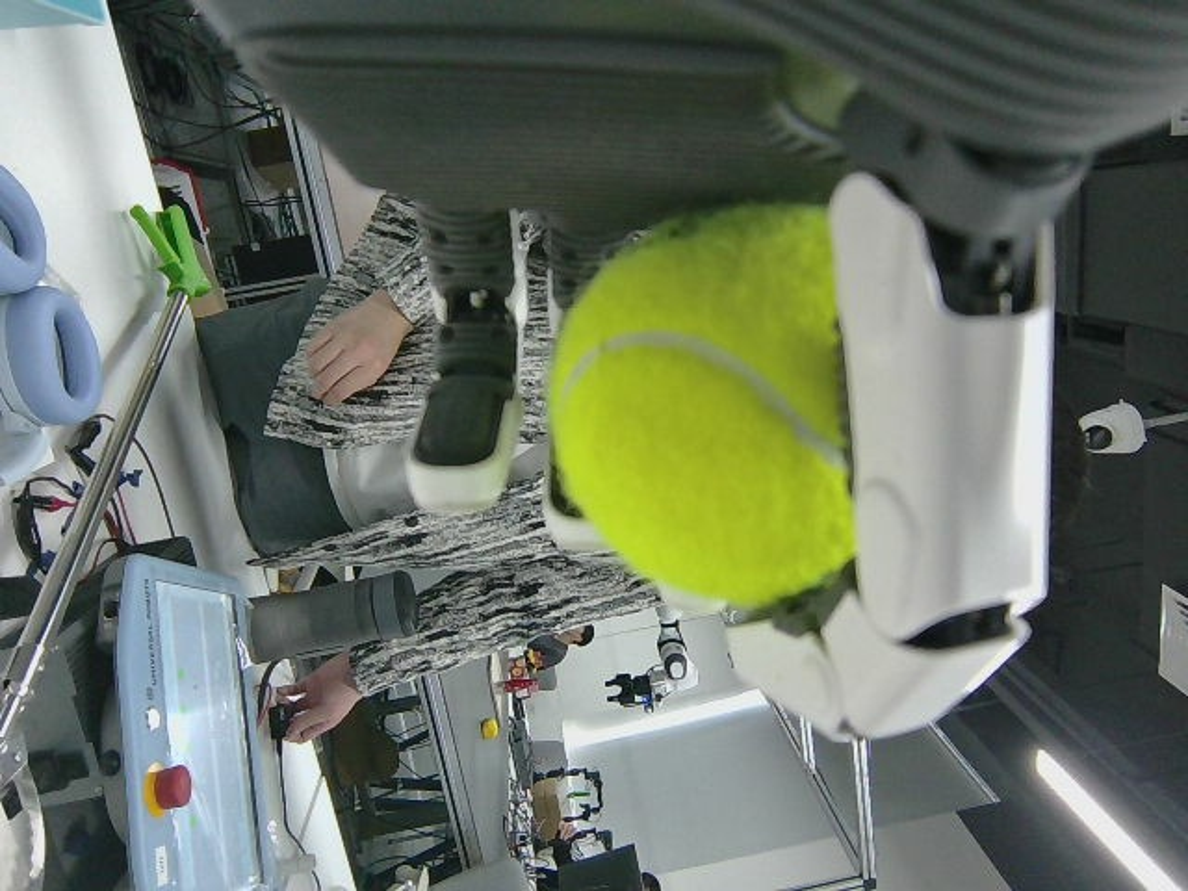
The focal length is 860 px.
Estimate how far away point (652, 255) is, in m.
0.103
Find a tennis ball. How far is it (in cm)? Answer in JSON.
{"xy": [695, 390], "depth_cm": 10.0}
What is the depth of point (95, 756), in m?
0.605
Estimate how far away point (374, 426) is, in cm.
106.2
